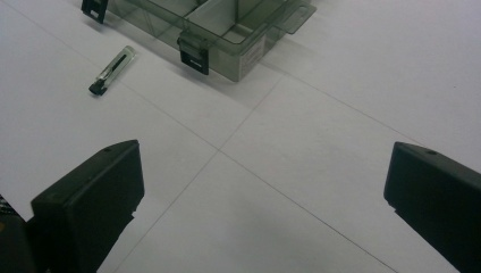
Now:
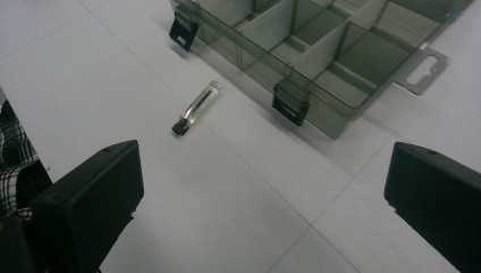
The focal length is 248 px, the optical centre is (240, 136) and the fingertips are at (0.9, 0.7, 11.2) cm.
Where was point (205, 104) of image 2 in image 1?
[121, 67]
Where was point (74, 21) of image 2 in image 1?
out of view
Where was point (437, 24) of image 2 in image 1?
out of view
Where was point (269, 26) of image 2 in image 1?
out of view
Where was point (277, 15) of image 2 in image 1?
out of view
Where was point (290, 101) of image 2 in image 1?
[192, 51]
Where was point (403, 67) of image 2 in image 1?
[276, 15]
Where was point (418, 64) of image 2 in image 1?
[291, 13]
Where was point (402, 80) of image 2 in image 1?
[281, 25]
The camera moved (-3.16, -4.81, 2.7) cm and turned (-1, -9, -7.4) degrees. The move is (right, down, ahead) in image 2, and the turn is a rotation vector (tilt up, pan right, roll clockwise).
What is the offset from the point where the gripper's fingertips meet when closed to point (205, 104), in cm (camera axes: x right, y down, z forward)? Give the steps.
In image 1: (121, 67)
Lens distortion: small
With the camera's turn undone = (121, 67) rotated by (1, 9, 7.4) degrees = (175, 55)
Disparity in y = 55 - 104 = -49 px
Pixels from centre = 55 - 136 = -81 px
Depth = (focal length * move down - pixels from centre * move ahead) / disparity = (248 * (-4.81) - (-81) * 2.7) / (-49) = (-1192.88 - (-218.7)) / (-49) = -974.18 / (-49) = 19.9 cm
Right of the camera = (x - centre x) * depth / focal length = (205 - 240) * 19.9 / 248 = -2.8 cm
Down from the camera = (y - centre y) * depth / focal length = (104 - 136) * 19.9 / 248 = -2.6 cm
From the fingertips = (right, down, depth) - fingertips = (-2.8, -2.6, 19.9) - (0.9, 0.7, 11.2) = (-3.7, -3.3, 8.7) cm
Would the fingertips close on that exact spot? no
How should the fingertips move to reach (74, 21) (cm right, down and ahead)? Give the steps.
In image 1: out of view, so can't triangulate
Depth ≈ 26.0 cm
Right of the camera ≈ -17.6 cm
Down from the camera ≈ -12.2 cm
From the fingertips = (right, down, depth) - fingertips = (-17.6, -12.2, 26.0) - (0.9, 0.7, 11.2) = (-18.5, -12.9, 14.8) cm
Would the fingertips close on that exact spot? no
